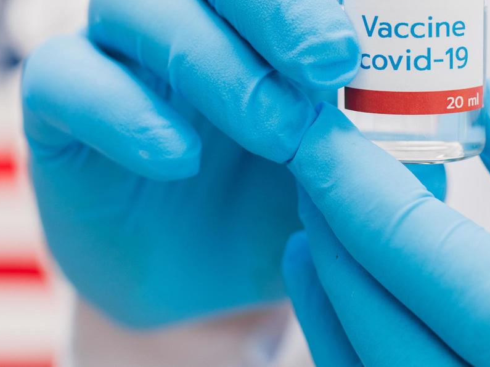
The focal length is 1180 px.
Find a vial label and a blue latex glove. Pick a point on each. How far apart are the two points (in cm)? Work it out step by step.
Vial label: at (417, 48), depth: about 21.2 cm
Blue latex glove: at (203, 83), depth: about 22.9 cm
Offset across the image: about 3.9 cm
Depth offset = 22.9 - 21.2 = 1.7 cm
Straight-line distance = sqrt(offset across the image^2 + depth offset^2) = sqrt(3.9^2 + 1.7^2) = 4.3 cm
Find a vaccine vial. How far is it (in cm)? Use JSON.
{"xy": [415, 14], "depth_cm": 21.0}
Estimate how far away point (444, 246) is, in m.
0.210
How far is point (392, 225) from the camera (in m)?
0.213
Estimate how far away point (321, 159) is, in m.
0.221
